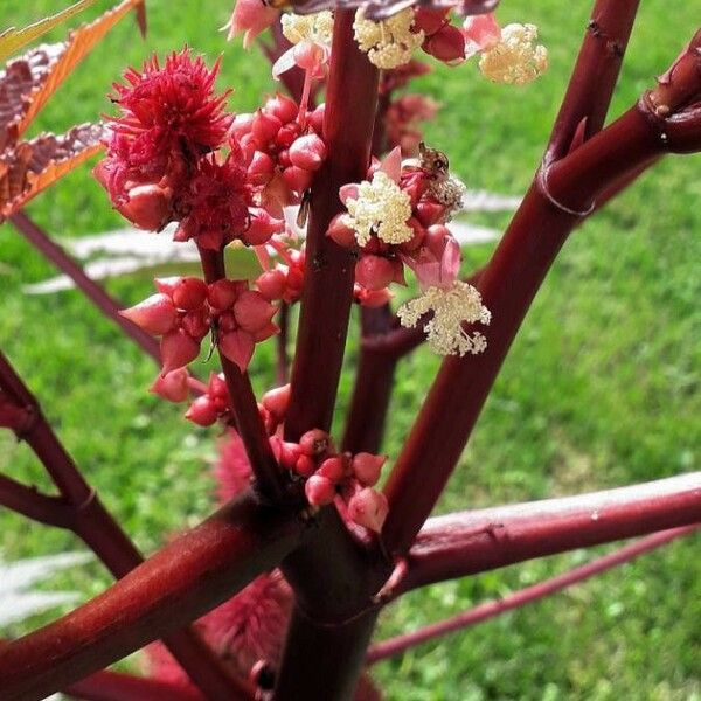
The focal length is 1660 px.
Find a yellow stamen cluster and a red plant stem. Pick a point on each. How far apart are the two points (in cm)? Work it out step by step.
Yellow stamen cluster: at (449, 318), depth: about 33.2 cm
Red plant stem: at (324, 249), depth: about 34.3 cm
Difference across the image: about 2.9 cm
Depth difference = 34.3 - 33.2 = 1.1 cm
Distance = sqrt(difference across the image^2 + depth difference^2) = sqrt(2.9^2 + 1.1^2) = 3.1 cm
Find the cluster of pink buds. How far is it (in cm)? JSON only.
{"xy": [203, 316], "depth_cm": 32.8}
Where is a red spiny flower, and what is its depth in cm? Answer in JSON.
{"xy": [171, 108], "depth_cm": 31.1}
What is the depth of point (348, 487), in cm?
36.4
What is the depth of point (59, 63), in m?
0.344
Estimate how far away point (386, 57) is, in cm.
29.7
